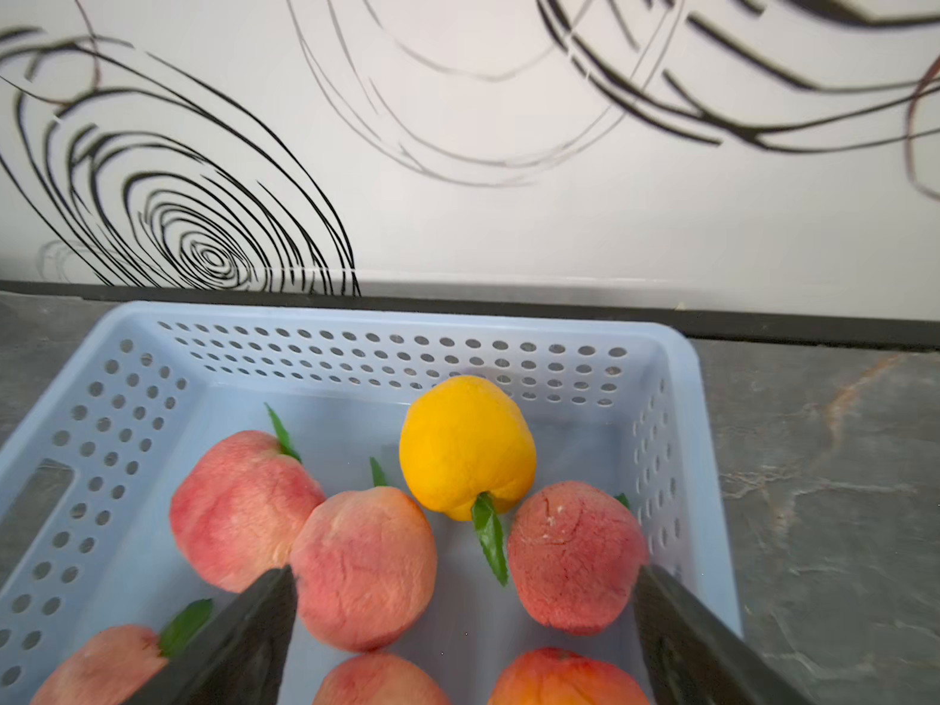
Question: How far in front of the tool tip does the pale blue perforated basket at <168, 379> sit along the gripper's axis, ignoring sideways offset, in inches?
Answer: Around 7.3 inches forward.

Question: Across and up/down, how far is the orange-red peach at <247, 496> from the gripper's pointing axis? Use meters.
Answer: Move 0.106 meters left and 0.055 meters down.

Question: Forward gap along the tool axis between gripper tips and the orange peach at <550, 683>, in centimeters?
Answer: Around 1.8 centimeters to go.

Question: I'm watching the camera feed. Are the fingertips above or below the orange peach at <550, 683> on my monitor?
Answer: The fingertips appear above the orange peach at <550, 683> in the photo.

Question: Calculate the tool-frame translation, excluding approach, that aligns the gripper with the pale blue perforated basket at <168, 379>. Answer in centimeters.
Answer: Go 21.3 centimeters left and 5.4 centimeters down.

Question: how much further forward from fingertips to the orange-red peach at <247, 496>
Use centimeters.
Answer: 8.2 centimeters along the approach axis.

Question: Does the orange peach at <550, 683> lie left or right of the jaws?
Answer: Right, judging by the image.

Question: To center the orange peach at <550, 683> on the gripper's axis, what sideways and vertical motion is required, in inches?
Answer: It's 1.2 inches right and 3.0 inches down.

